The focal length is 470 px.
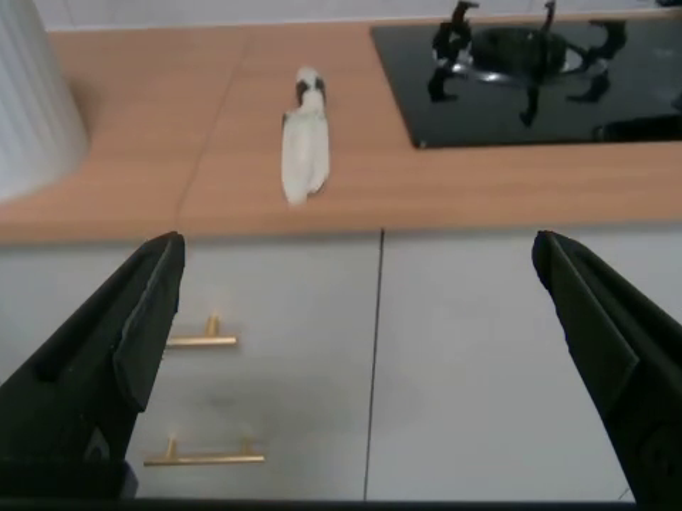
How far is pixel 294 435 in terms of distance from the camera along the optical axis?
59.8 cm

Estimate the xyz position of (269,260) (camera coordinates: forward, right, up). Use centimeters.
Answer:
(38.3, -6.0, -0.5)

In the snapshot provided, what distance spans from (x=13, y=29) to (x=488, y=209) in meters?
0.37

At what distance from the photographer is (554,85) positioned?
53.5 cm

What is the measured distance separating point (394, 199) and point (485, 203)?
0.07 m

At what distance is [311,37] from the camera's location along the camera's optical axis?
0.72 meters

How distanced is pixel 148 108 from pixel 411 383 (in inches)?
16.72

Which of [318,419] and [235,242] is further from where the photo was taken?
[318,419]

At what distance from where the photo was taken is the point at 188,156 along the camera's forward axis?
0.41 m

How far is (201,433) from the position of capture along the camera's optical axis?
22.70 inches

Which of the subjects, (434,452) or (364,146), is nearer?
(364,146)

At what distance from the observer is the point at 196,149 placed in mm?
417

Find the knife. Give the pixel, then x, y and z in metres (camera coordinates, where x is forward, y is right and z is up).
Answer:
(304, 139), at (0.404, -0.032, 0.101)

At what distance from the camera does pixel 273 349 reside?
0.47 metres

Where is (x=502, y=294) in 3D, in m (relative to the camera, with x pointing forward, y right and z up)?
(0.439, 0.151, -0.037)

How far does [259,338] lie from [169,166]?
18.3 cm

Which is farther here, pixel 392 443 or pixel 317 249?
pixel 392 443

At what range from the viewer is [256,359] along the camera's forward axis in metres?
0.48
